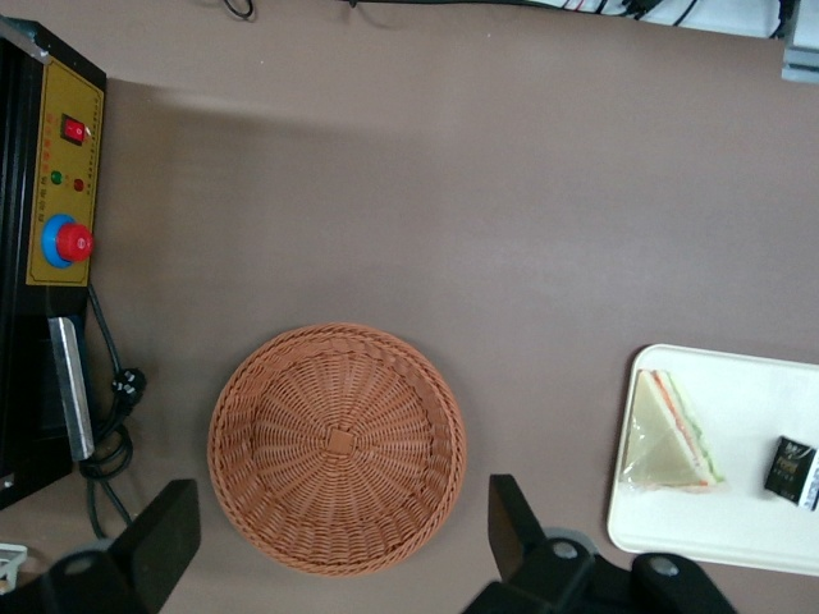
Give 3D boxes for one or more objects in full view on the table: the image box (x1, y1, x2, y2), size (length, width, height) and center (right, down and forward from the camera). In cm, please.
- brown wicker basket: [209, 324, 466, 576], [28.5, 28.1, 5.5], [-8.2, 16.3, 58.9] cm

